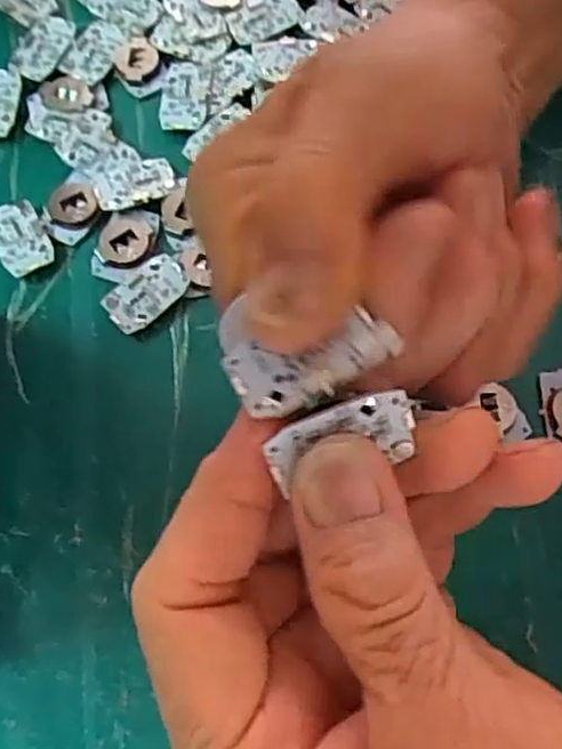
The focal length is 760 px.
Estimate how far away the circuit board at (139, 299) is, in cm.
26.3
